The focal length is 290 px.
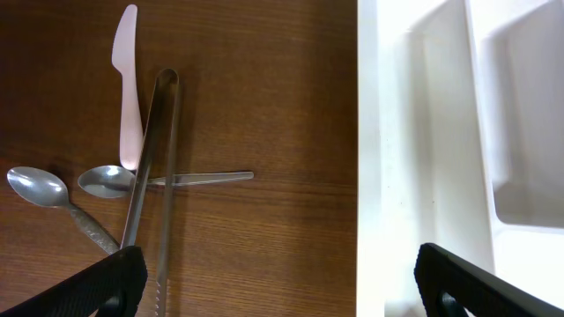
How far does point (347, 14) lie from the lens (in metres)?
0.292

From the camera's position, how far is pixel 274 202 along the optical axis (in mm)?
242

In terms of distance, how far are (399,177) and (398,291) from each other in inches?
3.62

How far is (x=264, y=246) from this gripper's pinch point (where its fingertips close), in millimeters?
143

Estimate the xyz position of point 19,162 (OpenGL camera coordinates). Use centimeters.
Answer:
(-23.1, -0.3, -24.8)

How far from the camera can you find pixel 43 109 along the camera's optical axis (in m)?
0.261

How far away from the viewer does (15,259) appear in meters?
0.228

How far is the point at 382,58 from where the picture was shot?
0.275 metres

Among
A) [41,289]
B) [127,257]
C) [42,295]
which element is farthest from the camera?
[41,289]

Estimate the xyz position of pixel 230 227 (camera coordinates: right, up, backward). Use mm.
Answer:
(-44, -57, -237)

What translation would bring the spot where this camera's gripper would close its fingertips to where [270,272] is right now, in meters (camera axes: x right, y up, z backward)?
(-0.009, -0.057, -0.133)

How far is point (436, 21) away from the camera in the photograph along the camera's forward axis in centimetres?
26.3

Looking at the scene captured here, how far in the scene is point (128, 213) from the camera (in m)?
0.237

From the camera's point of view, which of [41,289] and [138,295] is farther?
[41,289]

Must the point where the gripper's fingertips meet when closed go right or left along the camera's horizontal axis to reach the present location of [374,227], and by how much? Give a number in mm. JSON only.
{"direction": "right", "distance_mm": 62}

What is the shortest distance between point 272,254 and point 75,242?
0.530 ft

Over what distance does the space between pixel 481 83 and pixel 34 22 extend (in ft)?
1.456

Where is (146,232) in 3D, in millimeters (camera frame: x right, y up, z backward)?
(-112, -60, -235)

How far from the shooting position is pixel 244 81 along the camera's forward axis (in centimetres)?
27.1

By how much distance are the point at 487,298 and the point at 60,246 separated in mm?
285

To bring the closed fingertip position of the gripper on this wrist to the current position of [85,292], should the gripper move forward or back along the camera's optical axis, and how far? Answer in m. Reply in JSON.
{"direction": "back", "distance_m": 0.028}

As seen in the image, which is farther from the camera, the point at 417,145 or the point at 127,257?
the point at 417,145

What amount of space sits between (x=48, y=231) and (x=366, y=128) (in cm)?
26.8

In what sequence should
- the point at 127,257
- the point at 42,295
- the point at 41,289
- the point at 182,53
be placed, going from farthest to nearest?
1. the point at 182,53
2. the point at 41,289
3. the point at 127,257
4. the point at 42,295

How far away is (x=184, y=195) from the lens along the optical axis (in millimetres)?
243

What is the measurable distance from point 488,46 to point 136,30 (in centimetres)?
35.0

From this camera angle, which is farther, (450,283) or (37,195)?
(37,195)
